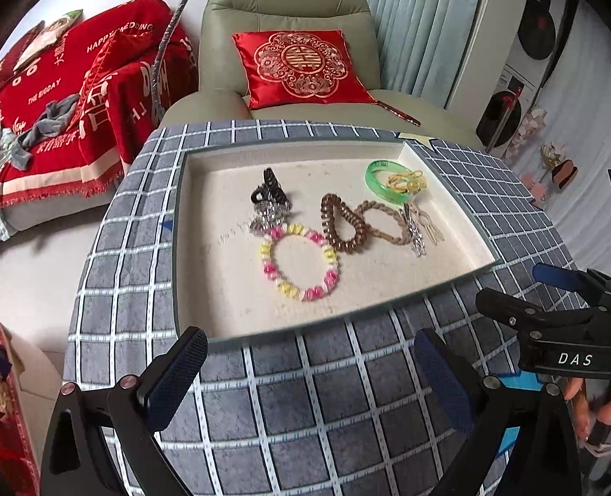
(1) Estimate the distance from the camera to pixel (453,238). Give it in m. Leave out the unit.
Solution: 0.252
(2) Is pixel (482,82) nearer to the camera than pixel (214,178), or the other way round?
Solution: pixel (214,178)
(3) Which has the larger depth value, pixel (306,71) or pixel (102,311)?
Solution: pixel (306,71)
(4) Say the depth of pixel (267,305). Give it in m. Leave out the unit.
Solution: 0.182
(5) Camera distance of pixel (243,123)? Give it in m. Leave out the unit.
Solution: 0.353
(6) dist pixel (267,305) to pixel (306,71)? Give it in m. Leave out the unit.
Solution: 0.760
(7) How far would I have to move to get from pixel (453,238) to pixel (482,82) in a straight line? Give it in m. Leave out the unit.
Solution: 1.081
